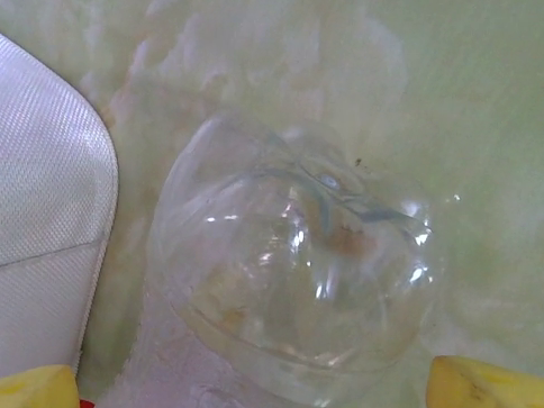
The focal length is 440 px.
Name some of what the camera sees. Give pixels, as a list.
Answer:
- clear bottle (291,280)

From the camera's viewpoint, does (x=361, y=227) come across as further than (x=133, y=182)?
No

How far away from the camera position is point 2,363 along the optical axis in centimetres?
17.6

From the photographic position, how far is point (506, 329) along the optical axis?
109 millimetres

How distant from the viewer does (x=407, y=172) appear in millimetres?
115

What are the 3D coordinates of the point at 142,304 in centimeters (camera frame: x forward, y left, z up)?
(18.6, 5.7, -4.4)

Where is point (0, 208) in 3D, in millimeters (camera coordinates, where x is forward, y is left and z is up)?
(141, 92, -1)

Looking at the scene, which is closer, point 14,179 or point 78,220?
point 14,179

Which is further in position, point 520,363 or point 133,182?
point 133,182

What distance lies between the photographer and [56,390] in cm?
8.2

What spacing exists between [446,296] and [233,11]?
103 millimetres

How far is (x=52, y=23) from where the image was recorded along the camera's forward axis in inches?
7.35

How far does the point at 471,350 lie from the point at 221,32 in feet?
0.381

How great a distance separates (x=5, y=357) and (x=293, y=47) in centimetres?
17.0

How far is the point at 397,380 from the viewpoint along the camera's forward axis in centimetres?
12.7

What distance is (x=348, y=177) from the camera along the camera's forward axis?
124 mm

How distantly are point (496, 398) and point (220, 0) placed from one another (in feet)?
0.415

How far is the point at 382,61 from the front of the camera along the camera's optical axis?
113mm
